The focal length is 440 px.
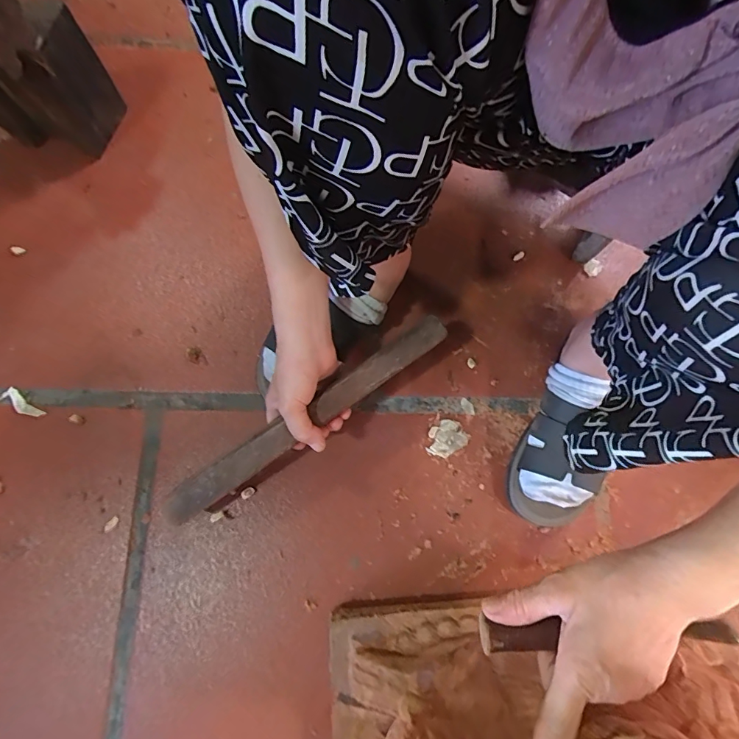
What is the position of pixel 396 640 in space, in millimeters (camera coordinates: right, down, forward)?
(26, 261, 428)

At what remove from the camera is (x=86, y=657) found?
459mm

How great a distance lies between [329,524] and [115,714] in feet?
0.891

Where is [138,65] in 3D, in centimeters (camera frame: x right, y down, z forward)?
(-32.1, -42.3, 61.8)

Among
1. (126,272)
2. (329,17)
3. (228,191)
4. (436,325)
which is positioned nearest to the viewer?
(329,17)

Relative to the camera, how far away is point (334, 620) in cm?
43.6

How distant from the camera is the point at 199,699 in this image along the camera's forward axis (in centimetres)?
44.9

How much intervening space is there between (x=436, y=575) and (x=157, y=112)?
0.684 meters

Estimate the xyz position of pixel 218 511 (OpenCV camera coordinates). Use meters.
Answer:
(-0.165, 0.156, 0.489)

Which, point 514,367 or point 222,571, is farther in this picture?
point 514,367

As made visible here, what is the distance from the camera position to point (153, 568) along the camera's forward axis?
475 mm

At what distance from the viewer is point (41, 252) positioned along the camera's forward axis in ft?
1.832

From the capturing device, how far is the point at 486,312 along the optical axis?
1.825 ft

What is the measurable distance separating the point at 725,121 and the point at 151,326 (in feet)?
1.785

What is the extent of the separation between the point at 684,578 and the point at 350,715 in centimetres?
32.0

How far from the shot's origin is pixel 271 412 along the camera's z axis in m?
0.462

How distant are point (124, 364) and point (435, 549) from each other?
16.35 inches

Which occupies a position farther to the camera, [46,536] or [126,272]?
[126,272]

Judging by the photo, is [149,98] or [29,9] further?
[149,98]

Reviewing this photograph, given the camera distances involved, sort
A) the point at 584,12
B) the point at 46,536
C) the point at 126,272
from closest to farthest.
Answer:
the point at 584,12, the point at 46,536, the point at 126,272

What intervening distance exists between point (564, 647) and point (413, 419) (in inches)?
11.04

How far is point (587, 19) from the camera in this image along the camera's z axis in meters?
0.172

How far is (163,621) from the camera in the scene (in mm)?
461
